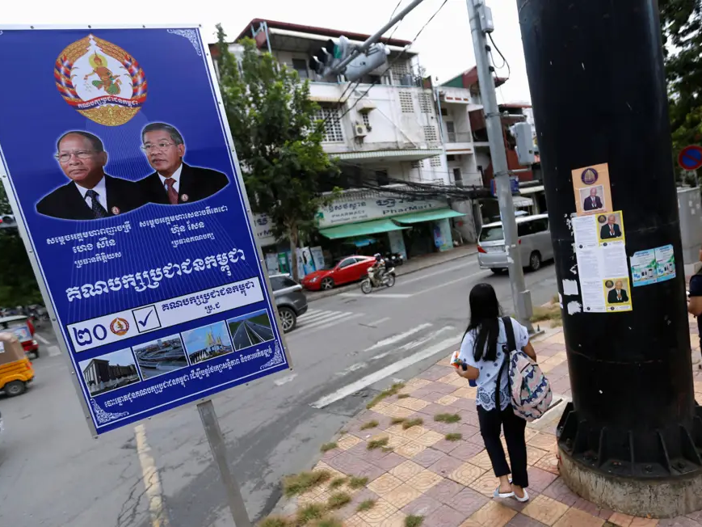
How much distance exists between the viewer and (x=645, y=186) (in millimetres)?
2439

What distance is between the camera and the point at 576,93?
8.13 ft

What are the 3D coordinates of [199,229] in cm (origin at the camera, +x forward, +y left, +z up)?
(253, 90, 20)

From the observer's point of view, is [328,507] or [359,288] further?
[359,288]

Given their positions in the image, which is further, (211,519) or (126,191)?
(211,519)

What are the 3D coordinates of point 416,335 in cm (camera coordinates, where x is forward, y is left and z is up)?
(820, -126, -137)

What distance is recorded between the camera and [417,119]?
957 inches

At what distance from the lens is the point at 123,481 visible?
4587 mm

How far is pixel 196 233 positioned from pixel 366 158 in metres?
20.0

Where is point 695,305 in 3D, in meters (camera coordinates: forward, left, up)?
(3.00, -2.44, -0.30)

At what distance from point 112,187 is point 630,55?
2950mm

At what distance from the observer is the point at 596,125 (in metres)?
2.46

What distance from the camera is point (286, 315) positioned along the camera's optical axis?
10.9 meters

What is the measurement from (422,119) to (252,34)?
10.1 metres

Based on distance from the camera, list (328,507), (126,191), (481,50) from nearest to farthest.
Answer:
(126,191) → (328,507) → (481,50)

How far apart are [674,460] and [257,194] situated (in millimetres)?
15451

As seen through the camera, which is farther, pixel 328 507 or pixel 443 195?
pixel 443 195

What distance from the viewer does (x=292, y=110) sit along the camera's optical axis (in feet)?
56.9

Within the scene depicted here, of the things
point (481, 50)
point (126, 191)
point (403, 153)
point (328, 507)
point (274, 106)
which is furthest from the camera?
point (403, 153)

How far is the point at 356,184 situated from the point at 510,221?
1671cm

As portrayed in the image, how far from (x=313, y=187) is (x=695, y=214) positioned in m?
13.4

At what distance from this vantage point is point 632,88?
2390mm

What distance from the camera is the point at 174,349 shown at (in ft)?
8.27
